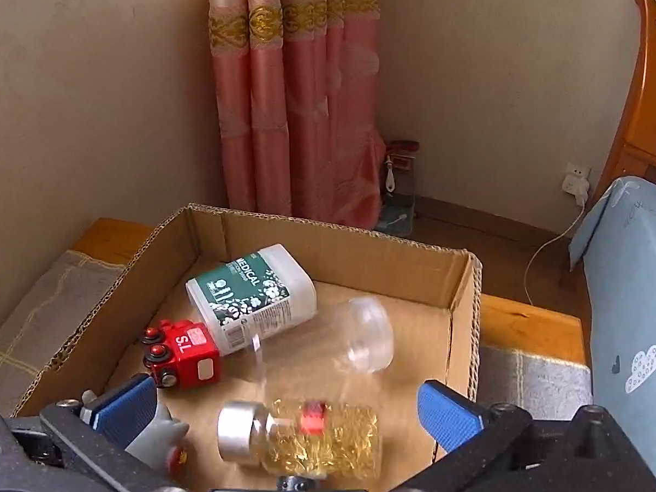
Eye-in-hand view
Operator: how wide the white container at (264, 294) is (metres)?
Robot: About 0.083 metres
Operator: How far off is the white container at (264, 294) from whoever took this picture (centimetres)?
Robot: About 28.9 centimetres
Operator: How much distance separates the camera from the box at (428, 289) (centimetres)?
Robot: About 32.3 centimetres
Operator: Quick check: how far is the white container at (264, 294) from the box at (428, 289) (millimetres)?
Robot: About 137 millimetres
